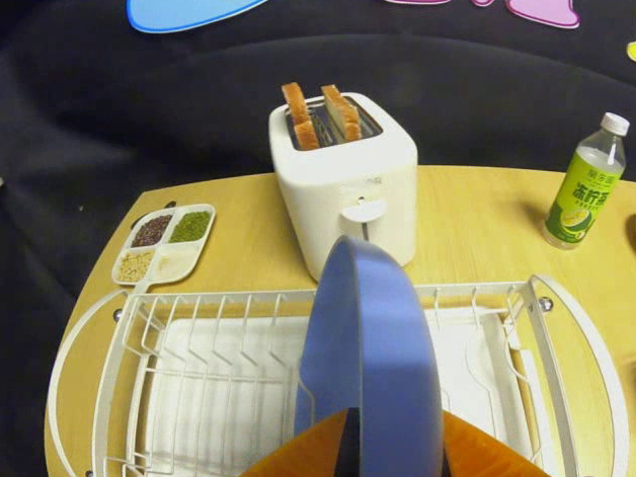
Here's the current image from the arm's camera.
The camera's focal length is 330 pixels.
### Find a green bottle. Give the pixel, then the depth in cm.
[585, 183], 28 cm

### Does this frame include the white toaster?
Yes

